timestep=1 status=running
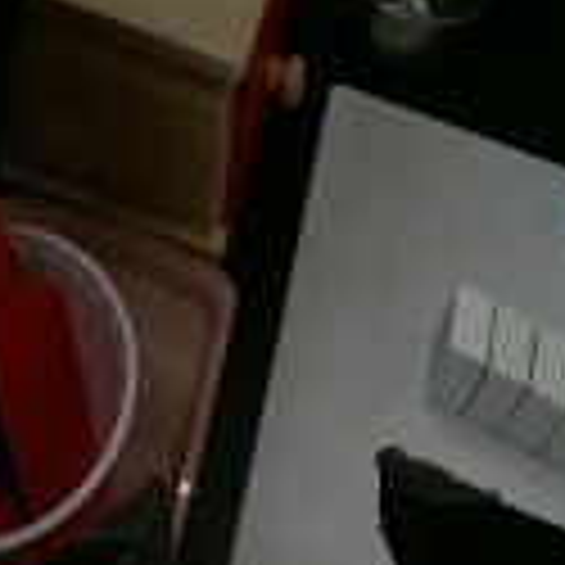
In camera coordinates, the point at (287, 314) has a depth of 16.0 inches.
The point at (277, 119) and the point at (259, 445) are 7.6 inches apart.
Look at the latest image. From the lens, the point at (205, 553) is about 12.9 inches away.
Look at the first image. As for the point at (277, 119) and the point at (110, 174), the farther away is the point at (277, 119).
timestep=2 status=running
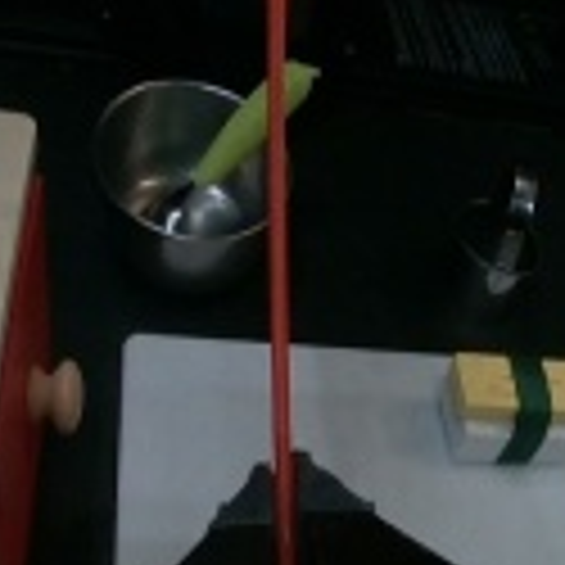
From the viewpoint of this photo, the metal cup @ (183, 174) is 18.8 inches away.
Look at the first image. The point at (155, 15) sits 13.7 inches from the camera.
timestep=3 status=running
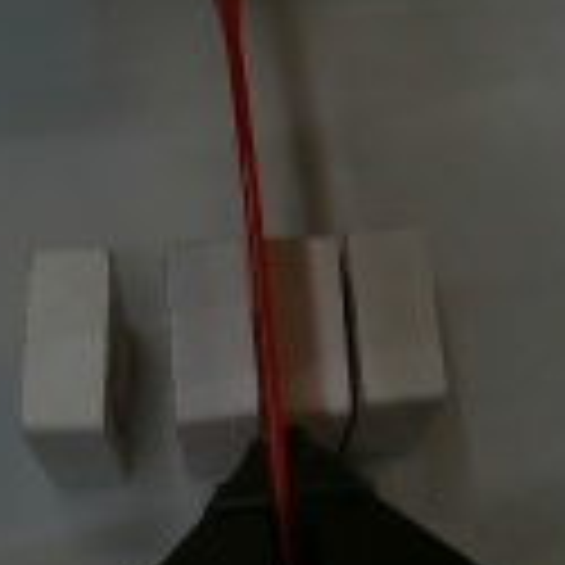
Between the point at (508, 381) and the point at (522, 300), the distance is 0.8 inches.
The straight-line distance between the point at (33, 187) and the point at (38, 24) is 1.8 inches.
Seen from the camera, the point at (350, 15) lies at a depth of 9.8 inches.
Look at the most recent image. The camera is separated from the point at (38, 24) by 9.5 inches.
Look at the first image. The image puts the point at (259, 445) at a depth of 14.3 inches.
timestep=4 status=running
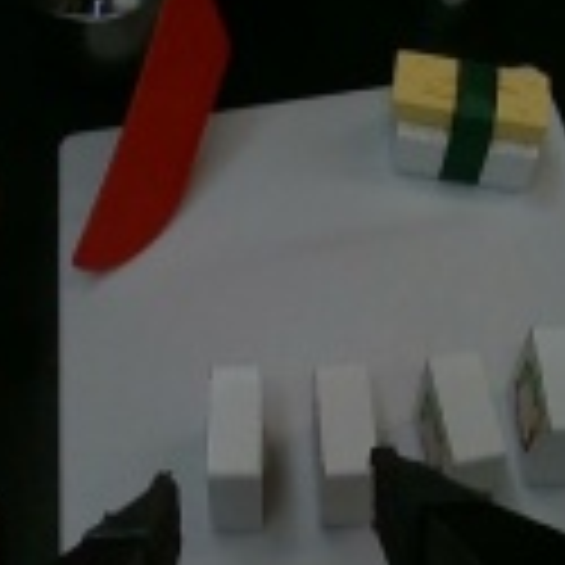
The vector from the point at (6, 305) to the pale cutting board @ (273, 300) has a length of 5.1 inches.
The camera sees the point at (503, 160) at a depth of 14.4 inches.
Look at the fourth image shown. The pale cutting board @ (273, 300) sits 13.5 inches from the camera.
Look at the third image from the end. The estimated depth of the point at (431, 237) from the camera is 19.8 inches.
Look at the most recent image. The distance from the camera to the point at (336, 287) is 13.7 inches.
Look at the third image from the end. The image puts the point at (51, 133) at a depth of 19.1 inches.
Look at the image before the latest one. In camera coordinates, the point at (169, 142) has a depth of 9.1 inches.
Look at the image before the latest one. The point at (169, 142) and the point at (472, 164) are 3.9 inches apart.
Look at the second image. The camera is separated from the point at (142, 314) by 16.0 inches.
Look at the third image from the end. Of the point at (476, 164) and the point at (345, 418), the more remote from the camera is the point at (476, 164).
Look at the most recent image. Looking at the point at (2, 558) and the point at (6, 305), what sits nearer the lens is the point at (2, 558).
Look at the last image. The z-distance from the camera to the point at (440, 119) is 14.2 inches.
